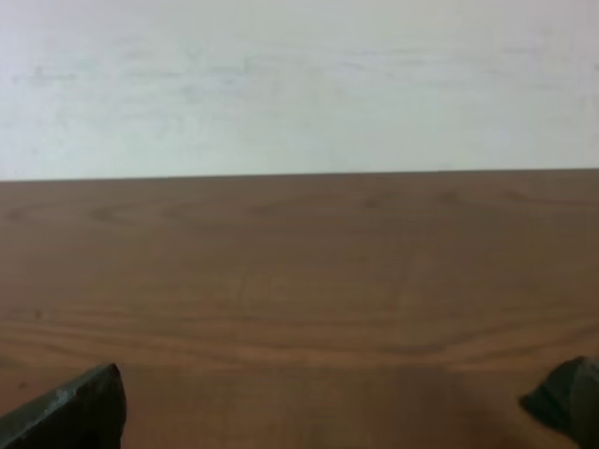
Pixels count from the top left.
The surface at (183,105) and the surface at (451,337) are 17 inches apart.
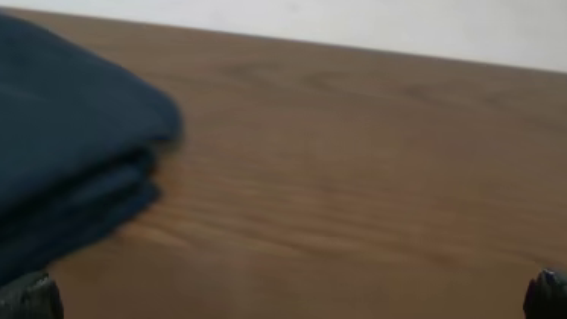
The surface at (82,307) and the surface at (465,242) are 10 inches apart.
